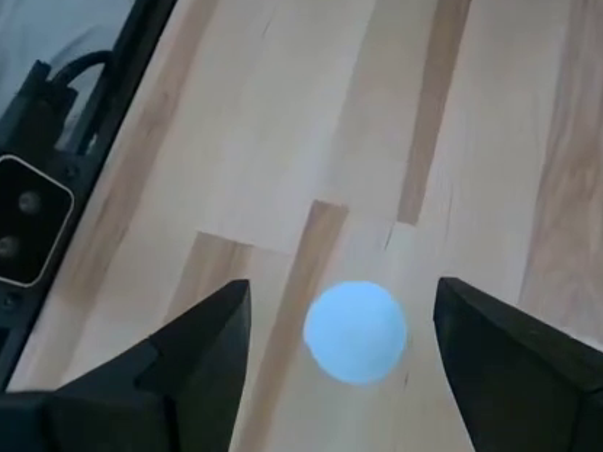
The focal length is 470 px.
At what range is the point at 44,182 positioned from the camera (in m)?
0.18

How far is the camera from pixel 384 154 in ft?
0.66

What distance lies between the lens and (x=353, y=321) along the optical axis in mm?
122

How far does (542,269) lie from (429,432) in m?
0.07

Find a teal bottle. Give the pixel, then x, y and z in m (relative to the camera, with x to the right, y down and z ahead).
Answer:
(353, 332), at (0.013, 0.027, 0.122)

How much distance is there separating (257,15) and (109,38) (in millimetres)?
77

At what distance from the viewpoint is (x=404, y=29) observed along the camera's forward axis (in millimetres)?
217

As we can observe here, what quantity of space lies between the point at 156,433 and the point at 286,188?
0.496ft

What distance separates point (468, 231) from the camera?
0.19 m

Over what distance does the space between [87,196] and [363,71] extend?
13.7cm

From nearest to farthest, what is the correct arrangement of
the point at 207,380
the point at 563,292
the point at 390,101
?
the point at 207,380 < the point at 563,292 < the point at 390,101

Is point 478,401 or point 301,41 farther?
point 301,41

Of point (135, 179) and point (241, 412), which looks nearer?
point (241, 412)

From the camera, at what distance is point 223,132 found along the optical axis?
0.696ft

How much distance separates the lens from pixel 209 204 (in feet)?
0.67

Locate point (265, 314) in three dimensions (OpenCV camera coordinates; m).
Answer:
(-0.014, 0.035, 0.187)

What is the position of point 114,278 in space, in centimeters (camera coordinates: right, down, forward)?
(-7.9, 2.2, 19.8)

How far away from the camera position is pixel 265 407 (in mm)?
177
